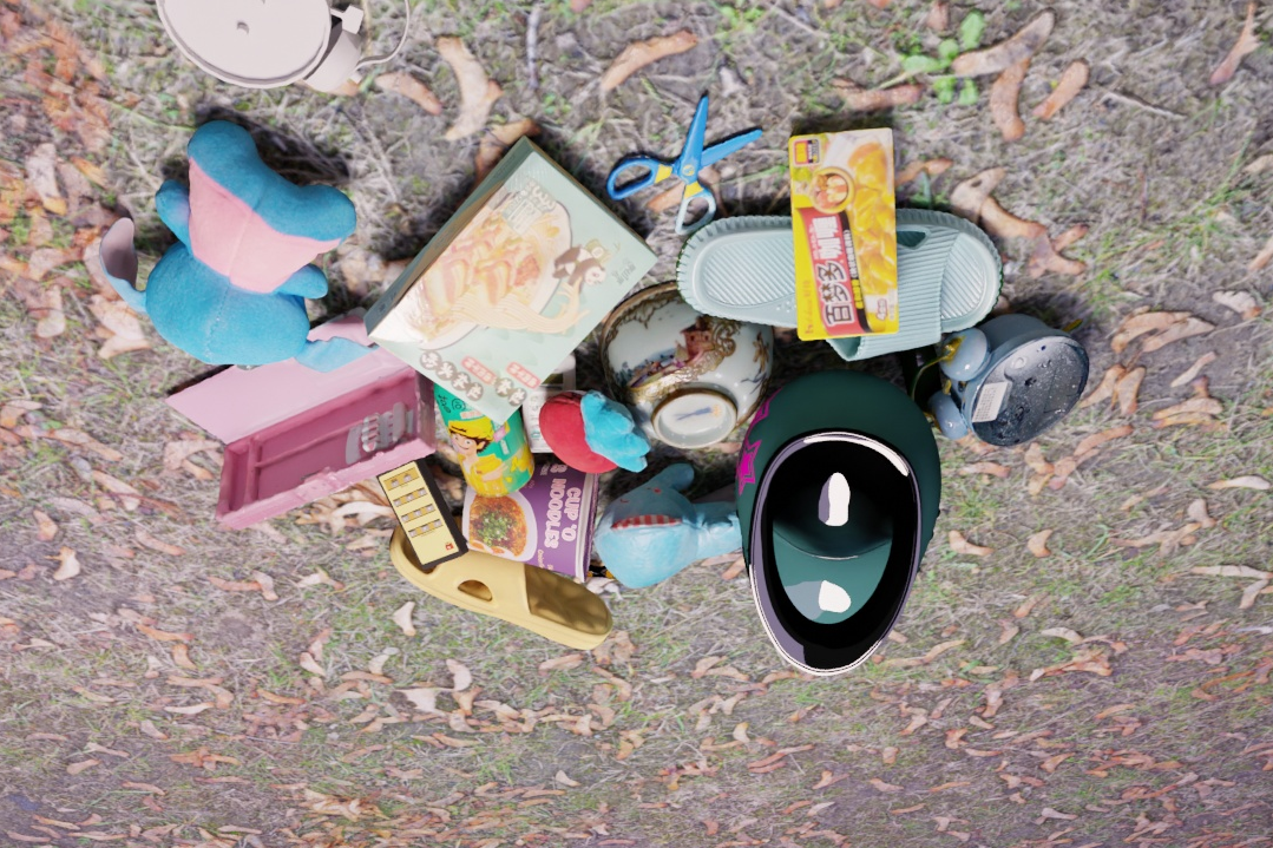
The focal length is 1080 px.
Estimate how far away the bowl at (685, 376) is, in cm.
94.6
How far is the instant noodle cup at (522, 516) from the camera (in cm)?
106.6
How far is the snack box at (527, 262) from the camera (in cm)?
85.6
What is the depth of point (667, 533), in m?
1.02
